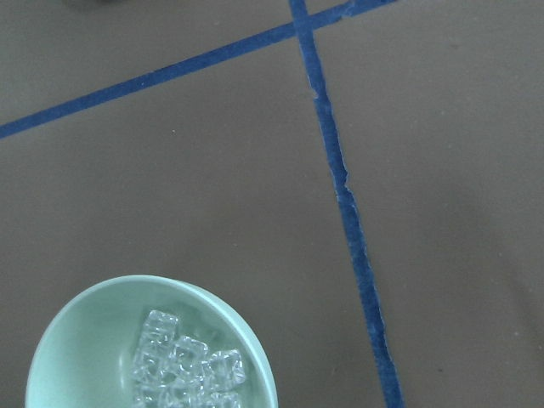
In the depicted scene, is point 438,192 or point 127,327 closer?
point 438,192

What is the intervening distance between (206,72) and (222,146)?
0.170ft

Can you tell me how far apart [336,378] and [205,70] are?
20.8 centimetres

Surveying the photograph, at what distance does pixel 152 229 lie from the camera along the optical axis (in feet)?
0.858

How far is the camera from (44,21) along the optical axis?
29.7cm

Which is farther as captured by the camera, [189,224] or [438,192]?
[189,224]

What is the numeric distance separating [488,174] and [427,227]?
4.3 cm

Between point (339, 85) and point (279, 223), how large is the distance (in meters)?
0.091

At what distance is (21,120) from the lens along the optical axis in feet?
0.970

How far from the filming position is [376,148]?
22.9 cm

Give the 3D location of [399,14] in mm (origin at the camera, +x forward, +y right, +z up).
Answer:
(232, 74, 111)

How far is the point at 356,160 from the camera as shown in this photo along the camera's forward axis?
0.760 ft

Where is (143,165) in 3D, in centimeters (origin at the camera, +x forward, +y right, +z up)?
(26.7, -8.8, 2.5)

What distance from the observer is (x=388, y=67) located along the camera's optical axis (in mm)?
231

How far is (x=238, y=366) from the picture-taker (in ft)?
0.765

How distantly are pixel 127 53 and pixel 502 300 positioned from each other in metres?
0.282

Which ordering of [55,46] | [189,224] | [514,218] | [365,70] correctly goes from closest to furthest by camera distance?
[514,218] → [365,70] → [189,224] → [55,46]

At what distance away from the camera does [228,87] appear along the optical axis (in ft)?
0.837

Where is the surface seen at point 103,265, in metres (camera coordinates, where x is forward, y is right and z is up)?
(0.268, -0.116, -0.043)

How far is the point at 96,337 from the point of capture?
0.234m

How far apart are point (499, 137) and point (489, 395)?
13.8cm

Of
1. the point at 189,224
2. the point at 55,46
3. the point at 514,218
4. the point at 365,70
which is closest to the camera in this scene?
the point at 514,218

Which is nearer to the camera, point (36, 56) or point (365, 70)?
point (365, 70)
